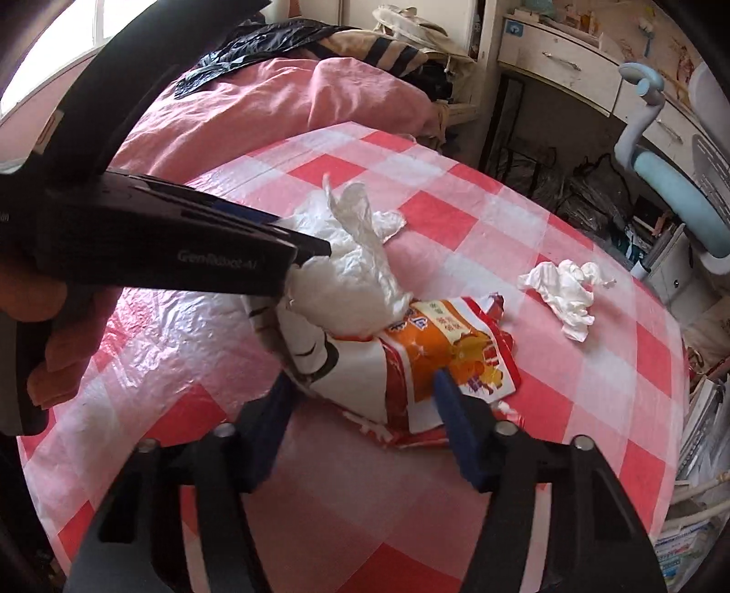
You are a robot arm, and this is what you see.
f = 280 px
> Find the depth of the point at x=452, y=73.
I'd say 23.3 inches.
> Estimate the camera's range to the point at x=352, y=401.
It's 4.1 inches away.
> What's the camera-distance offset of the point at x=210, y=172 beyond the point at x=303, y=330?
Close to 5.2 inches.
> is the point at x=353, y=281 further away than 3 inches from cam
yes
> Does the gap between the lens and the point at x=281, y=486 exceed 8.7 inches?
no
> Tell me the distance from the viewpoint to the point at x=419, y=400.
4.3 inches.
